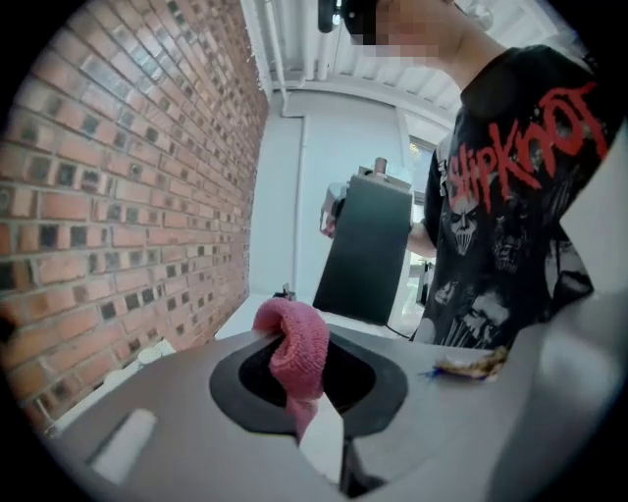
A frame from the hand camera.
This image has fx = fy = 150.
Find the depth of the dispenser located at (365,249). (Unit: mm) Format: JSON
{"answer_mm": 115}
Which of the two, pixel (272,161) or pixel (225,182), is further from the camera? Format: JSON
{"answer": "pixel (272,161)"}
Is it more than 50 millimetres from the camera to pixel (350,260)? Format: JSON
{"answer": true}
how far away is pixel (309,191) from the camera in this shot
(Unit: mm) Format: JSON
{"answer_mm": 1157}
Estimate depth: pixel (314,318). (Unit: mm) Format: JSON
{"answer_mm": 89}
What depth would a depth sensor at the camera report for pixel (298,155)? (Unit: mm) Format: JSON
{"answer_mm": 1142}
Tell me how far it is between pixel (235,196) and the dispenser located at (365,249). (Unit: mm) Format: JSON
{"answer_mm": 985}
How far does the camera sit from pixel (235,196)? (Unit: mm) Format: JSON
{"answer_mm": 854}
